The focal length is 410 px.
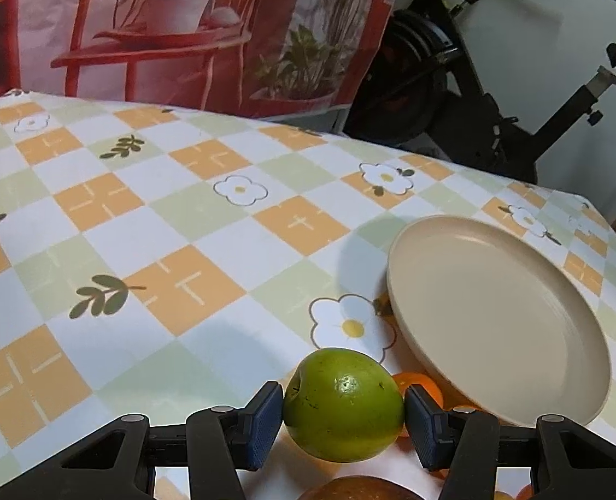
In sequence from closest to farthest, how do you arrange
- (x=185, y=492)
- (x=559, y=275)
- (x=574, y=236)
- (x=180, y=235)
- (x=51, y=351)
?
(x=185, y=492) < (x=51, y=351) < (x=180, y=235) < (x=559, y=275) < (x=574, y=236)

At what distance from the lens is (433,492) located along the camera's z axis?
0.579ft

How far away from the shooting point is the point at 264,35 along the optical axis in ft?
2.891

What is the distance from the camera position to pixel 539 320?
29.2 centimetres

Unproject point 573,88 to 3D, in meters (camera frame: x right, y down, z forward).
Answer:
(0.885, -0.586, 1.107)

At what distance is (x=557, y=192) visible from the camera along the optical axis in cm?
54.6

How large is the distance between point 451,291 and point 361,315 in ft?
0.262

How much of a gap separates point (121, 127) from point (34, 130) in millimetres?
94

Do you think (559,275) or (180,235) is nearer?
(180,235)

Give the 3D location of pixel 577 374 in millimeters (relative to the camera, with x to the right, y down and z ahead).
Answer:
(205, 91, 251)

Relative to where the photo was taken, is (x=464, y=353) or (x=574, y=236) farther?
(x=574, y=236)

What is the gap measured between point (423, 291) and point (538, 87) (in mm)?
1316

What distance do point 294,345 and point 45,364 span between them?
14.1cm

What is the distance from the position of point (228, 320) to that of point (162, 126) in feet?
0.795

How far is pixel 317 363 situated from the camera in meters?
0.143

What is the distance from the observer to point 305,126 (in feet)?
4.074

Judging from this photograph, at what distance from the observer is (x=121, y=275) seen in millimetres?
233

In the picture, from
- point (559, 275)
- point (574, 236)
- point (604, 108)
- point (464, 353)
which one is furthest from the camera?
point (604, 108)

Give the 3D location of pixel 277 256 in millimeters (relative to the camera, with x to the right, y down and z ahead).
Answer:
(-21, 4, 279)

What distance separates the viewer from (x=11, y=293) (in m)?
0.200

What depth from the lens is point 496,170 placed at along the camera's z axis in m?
1.166

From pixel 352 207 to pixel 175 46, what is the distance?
623mm

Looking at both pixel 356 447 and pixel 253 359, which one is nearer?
pixel 356 447
